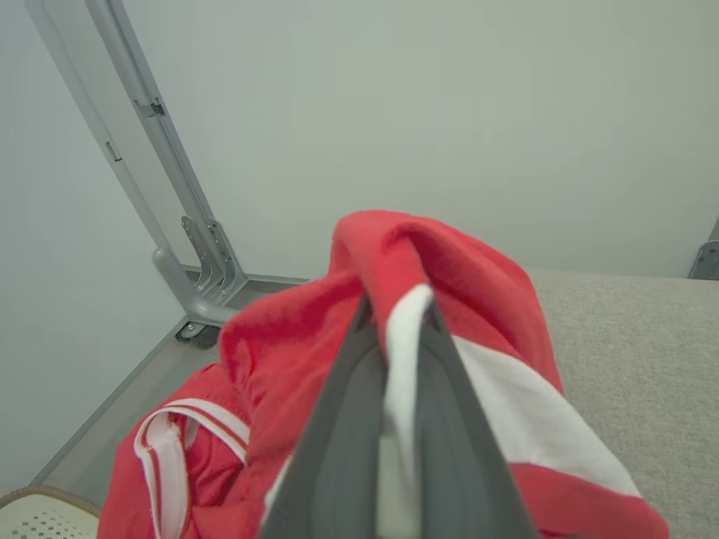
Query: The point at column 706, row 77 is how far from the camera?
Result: 40.3 cm.
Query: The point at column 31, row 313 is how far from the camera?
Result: 57.4 cm.
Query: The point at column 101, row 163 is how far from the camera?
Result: 65.3 cm.
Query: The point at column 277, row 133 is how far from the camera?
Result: 68.1 cm.
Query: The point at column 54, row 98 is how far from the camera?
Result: 57.1 cm.
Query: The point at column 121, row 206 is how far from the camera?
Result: 69.4 cm.
